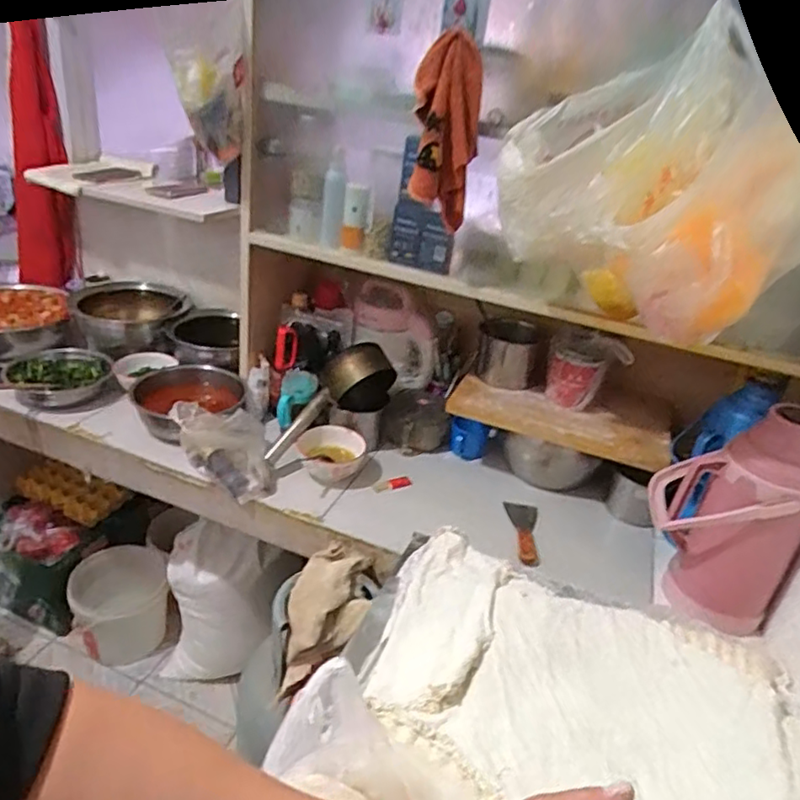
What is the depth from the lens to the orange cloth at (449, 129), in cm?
99.1
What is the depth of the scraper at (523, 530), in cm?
117.7
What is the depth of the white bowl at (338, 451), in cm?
125.7
